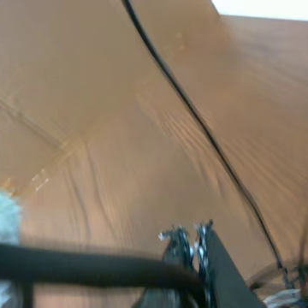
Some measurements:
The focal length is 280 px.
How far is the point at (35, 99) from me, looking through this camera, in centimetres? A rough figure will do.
Approximately 76 cm.

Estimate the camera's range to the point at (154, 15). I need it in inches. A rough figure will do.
I'd estimate 29 in.

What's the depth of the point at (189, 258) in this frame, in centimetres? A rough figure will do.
The depth is 8 cm.

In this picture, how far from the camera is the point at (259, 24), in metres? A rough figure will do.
The depth is 0.57 m.

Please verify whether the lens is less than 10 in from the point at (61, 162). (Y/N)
N

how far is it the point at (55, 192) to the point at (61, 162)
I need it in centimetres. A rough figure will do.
Just about 12 cm.

